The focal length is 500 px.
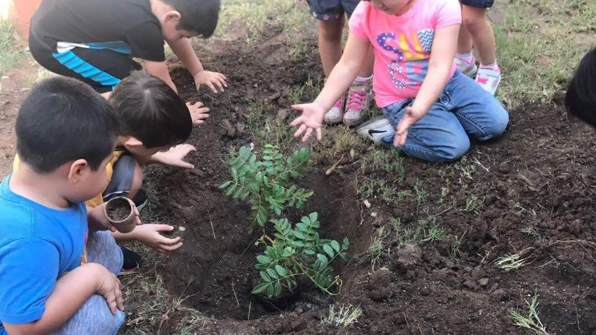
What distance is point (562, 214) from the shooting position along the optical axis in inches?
96.0

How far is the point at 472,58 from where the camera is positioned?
11.6 feet

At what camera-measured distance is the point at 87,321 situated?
1.93 m

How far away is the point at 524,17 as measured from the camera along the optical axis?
405 cm

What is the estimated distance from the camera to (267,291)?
2.42m

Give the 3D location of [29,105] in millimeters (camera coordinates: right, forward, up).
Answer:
(-914, 1698, 212)

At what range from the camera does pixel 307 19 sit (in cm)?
429

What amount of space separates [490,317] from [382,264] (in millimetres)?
576

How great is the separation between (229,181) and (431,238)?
108cm

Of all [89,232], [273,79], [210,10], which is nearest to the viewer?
[89,232]

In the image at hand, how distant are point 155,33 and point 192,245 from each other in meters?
1.29

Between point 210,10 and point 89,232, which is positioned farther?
point 210,10

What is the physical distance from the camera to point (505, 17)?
4066mm

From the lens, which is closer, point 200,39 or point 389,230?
point 389,230

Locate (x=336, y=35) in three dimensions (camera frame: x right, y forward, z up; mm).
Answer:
(258, 3328, 882)

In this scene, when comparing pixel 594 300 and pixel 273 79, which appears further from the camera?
pixel 273 79

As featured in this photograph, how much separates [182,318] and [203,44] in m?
2.48

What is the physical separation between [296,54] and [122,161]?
1851 mm

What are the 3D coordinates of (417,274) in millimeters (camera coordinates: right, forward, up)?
(561, 2338, -500)

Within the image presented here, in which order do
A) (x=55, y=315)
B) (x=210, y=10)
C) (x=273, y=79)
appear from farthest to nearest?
(x=273, y=79), (x=210, y=10), (x=55, y=315)

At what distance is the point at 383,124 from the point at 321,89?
676 mm

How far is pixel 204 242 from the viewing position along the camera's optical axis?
115 inches

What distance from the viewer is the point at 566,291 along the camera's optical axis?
210 centimetres
